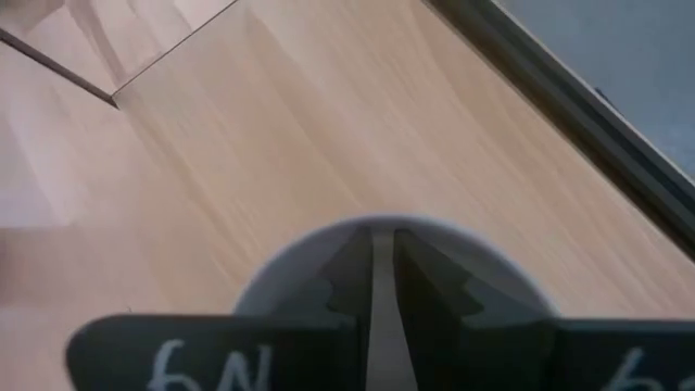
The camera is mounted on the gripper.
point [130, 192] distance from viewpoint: 27.5 cm
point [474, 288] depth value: 7.0 cm
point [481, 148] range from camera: 20.0 cm
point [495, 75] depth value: 20.8 cm
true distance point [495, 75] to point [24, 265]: 37.2 cm
